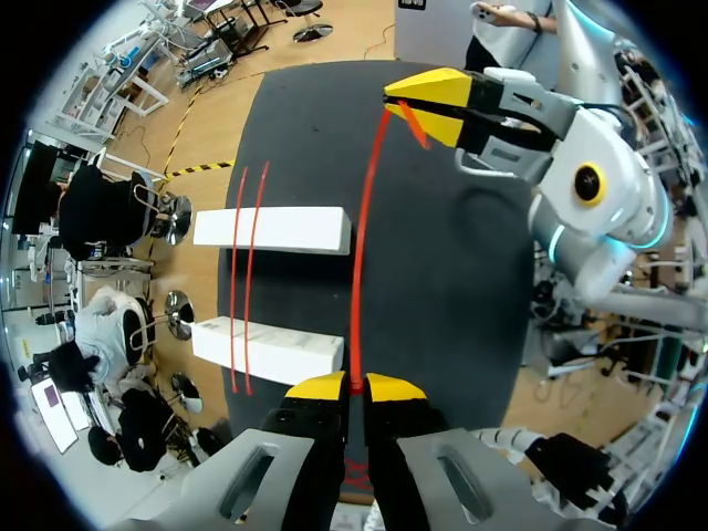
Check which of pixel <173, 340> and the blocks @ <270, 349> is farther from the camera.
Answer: pixel <173, 340>
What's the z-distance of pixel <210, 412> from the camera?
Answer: 133.4 cm
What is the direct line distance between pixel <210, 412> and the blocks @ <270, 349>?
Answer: 174.1 cm
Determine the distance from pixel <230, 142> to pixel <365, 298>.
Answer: 160.8 cm
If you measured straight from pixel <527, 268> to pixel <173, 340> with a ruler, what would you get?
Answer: 212.9 cm
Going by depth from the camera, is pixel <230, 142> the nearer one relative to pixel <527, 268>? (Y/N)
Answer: N
